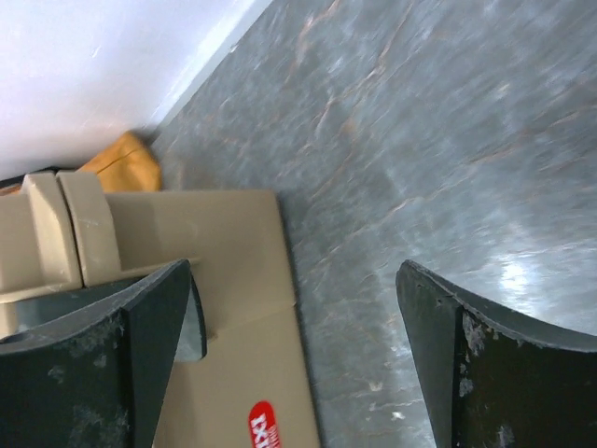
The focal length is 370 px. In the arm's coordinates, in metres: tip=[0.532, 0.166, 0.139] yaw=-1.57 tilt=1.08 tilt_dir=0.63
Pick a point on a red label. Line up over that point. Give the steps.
Red label: at (262, 419)
Where the gripper would land: (432, 240)
Error right in the picture ≈ -0.112 m
Error up in the picture ≈ -0.150 m
Picture right, in the arm's axes = (cos(yaw), sin(yaw)) = (cos(-1.57), sin(-1.57)) = (0.001, -1.000)
Picture up, in the arm's axes = (-sin(yaw), cos(yaw)) = (1.000, 0.001)
Move = error right * picture right + error up * picture up = -0.112 * (0.001, -1.000) + (-0.150) * (1.000, 0.001) = (-0.150, 0.112) m
New position = tip + move = (0.532, 0.166) + (-0.150, 0.112) = (0.382, 0.278) m
Length of the move = sqrt((-0.150)^2 + 0.112^2) = 0.187 m
Lined up before the move (within 0.02 m)? 0.187 >= 0.02, so no
